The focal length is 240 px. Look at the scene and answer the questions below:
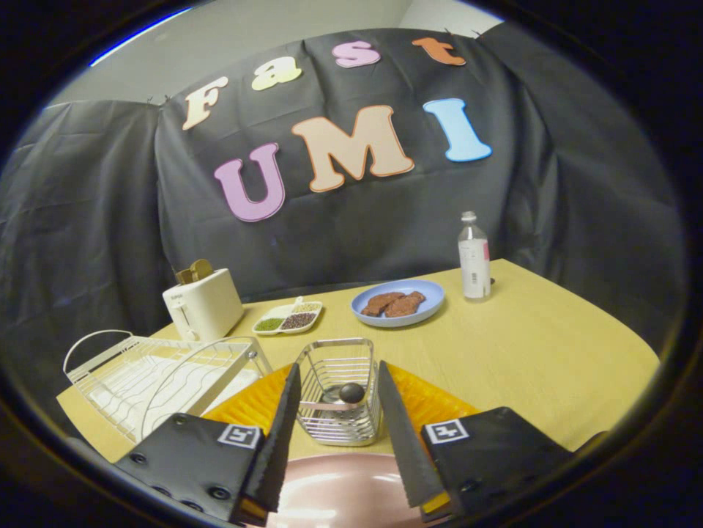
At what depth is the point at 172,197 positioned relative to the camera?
827mm

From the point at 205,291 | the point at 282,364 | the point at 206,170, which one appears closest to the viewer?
the point at 282,364

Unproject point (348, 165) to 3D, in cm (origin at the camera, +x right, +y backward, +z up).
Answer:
(-0.7, -72.9, 37.2)

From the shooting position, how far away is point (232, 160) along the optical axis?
0.765m

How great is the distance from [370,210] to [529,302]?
0.555 meters

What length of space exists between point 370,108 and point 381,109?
0.117 feet

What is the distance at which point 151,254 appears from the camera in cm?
80.8

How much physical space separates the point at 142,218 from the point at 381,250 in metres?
1.070

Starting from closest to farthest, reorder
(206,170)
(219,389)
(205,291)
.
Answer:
(219,389), (205,291), (206,170)

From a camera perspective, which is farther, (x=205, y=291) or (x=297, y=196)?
(x=297, y=196)

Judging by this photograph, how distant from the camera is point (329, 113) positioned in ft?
2.258

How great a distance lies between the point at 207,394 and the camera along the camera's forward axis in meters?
0.176

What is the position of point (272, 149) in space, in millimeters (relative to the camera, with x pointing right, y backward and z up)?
(-275, -741, 474)

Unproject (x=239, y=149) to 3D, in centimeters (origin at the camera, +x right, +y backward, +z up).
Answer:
(-42.2, -75.2, 51.0)

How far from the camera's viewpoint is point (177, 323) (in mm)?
454

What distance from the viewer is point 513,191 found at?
64.5 centimetres

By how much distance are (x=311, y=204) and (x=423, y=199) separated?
367mm

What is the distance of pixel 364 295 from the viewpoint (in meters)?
0.547

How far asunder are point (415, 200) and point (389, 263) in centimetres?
25.1

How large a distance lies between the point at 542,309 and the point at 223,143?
1151 mm

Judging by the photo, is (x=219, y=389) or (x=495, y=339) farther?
(x=495, y=339)

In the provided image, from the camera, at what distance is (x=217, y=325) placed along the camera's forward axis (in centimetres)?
48.9

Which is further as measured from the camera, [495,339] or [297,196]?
[297,196]
